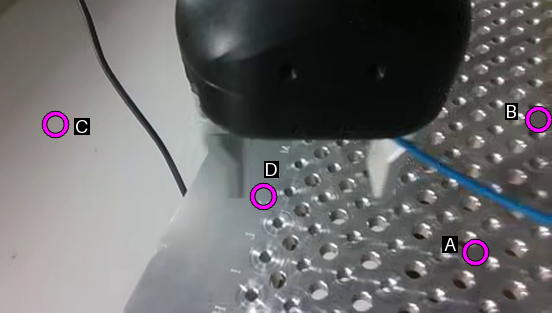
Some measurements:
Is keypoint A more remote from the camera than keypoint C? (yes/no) No.
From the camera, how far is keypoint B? 216 mm.
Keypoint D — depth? 223 mm.
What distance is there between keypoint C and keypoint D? 1410 mm.
